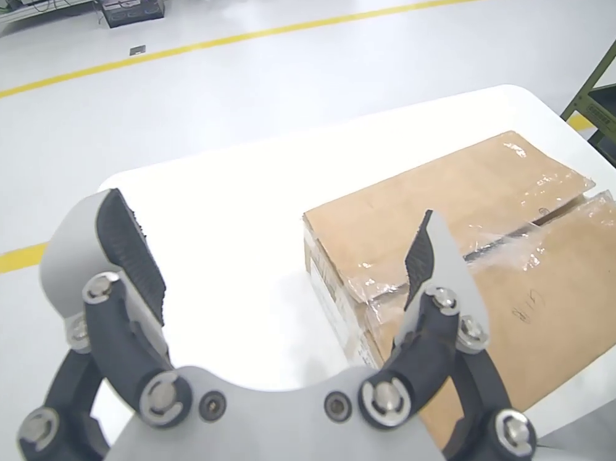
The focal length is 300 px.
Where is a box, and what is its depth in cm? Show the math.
Location: (562, 283)
Opposite edges: (433, 161), (546, 394)
Size in the image = √((546 - 433)² + (394 - 161)²) = 259 px
True size ≈ 24.8 cm
Depth = focal length × true size / size in the image = 300 × 24.8 / 259 = 28.7 cm
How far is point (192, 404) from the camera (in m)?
0.061
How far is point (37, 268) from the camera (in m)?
1.216
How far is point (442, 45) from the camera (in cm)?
192.3
